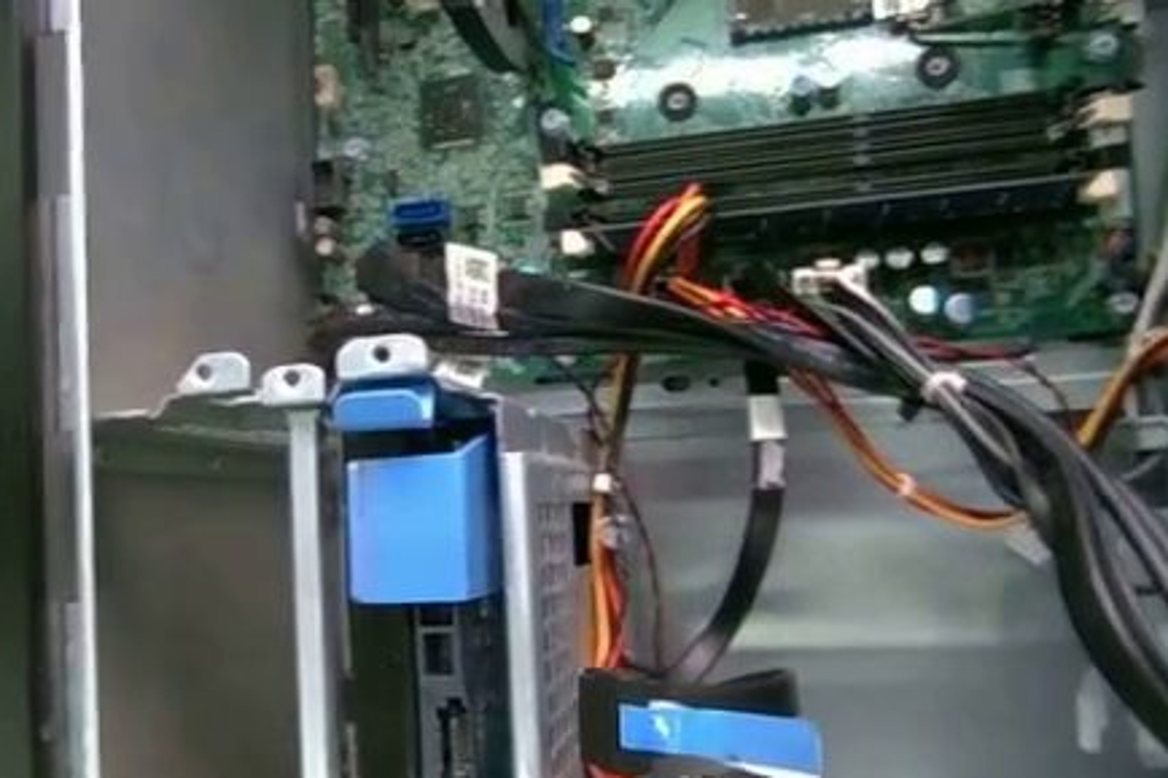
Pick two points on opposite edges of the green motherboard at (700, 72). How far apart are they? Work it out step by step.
Actual size ≈ 24.5 cm
Edge pixels: (316, 72), (1134, 72)
Size in the image = 1134 - 316 = 818 px
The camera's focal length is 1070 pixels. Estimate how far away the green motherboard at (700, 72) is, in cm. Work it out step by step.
Depth = focal length × actual size / size in the image = 1070 × 24.5 / 818 = 32.0 cm
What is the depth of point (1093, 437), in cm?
27.4
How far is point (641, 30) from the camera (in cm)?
32.8
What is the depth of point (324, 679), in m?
0.20
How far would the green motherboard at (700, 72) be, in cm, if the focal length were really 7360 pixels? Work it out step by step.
Depth = focal length × actual size / size in the image = 7360 × 24.5 / 818 = 220.4 cm
